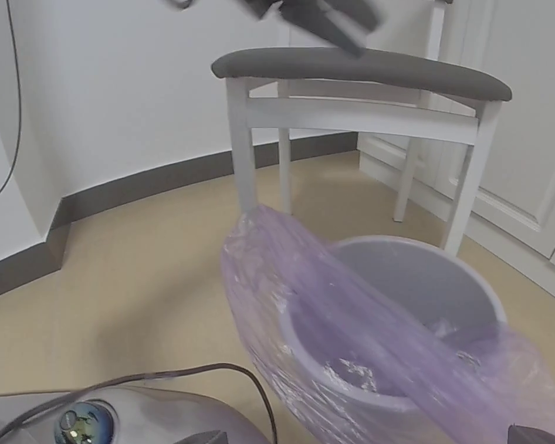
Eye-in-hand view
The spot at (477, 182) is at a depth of 15.4 in.
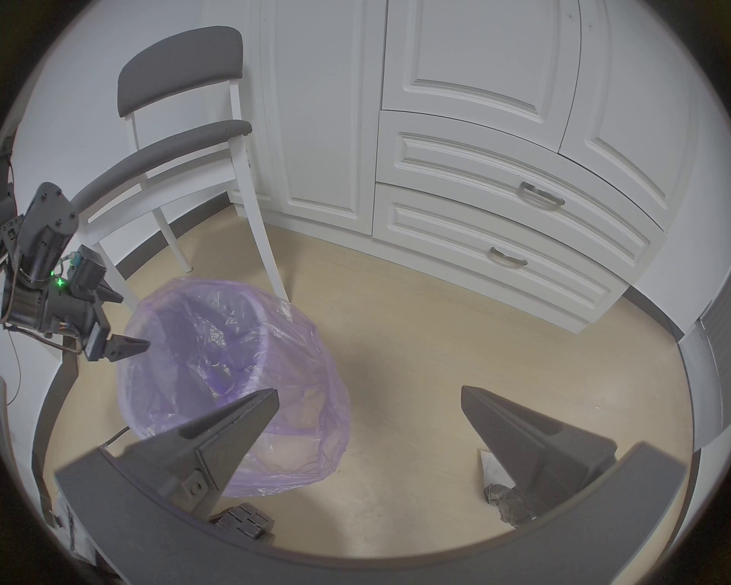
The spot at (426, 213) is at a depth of 19.5 in.
